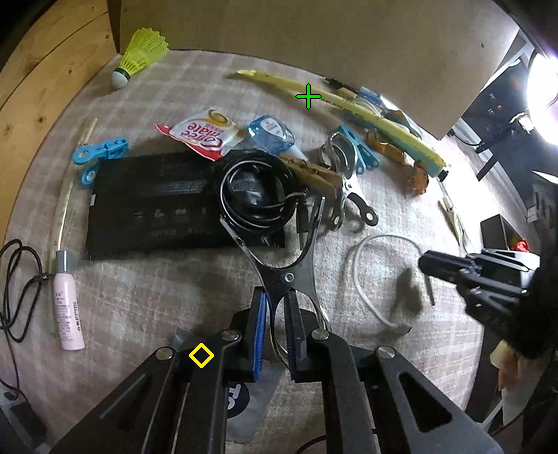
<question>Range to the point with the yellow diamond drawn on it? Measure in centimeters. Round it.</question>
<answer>About 6 cm.</answer>
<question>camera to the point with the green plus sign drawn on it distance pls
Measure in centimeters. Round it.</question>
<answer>About 22 cm.</answer>
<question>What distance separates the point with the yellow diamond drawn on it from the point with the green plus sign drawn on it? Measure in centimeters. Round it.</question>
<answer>About 27 cm.</answer>
